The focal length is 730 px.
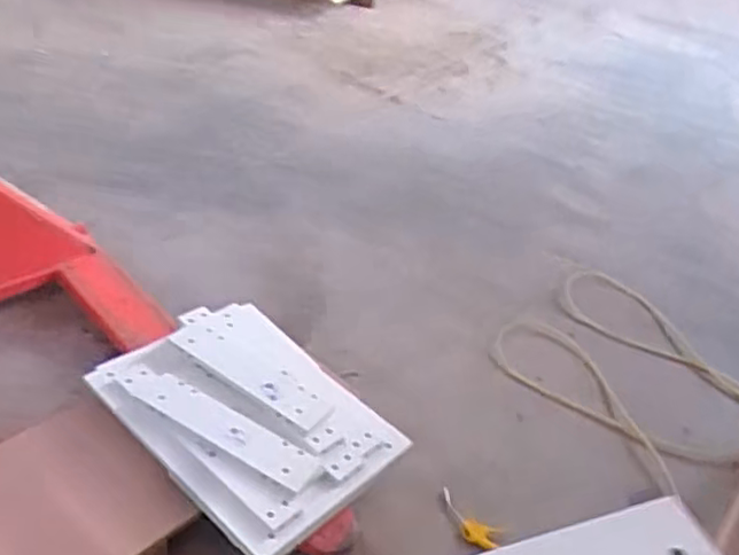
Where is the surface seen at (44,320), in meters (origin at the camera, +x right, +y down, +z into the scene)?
(-0.865, 0.114, 1.929)

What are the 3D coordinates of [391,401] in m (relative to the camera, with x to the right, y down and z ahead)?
(0.066, 0.365, 2.129)

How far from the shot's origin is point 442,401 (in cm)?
213.2

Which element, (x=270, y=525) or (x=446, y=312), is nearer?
(x=270, y=525)

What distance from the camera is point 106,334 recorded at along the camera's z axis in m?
1.911

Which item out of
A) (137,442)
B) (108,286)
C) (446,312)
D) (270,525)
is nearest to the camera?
(270,525)

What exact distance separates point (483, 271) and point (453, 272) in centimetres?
9.4

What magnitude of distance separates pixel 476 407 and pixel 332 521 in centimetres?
70.8

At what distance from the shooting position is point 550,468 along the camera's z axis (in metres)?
2.016

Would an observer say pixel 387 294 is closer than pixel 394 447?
No

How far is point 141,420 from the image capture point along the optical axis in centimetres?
162.2

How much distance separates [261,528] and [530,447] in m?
0.889

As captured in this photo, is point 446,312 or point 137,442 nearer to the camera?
point 137,442

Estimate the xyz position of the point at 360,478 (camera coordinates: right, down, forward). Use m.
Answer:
(-0.019, 0.442, 1.592)

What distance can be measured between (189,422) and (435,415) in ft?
2.593

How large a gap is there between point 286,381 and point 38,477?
0.564 m

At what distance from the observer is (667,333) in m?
2.127

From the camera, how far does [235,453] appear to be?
155.4 centimetres

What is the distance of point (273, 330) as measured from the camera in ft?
6.177

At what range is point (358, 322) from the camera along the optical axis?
226.5cm

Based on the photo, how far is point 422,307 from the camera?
7.432ft

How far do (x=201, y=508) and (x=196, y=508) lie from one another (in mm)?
12

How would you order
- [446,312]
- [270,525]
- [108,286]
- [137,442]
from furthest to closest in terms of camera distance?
[446,312] → [108,286] → [137,442] → [270,525]
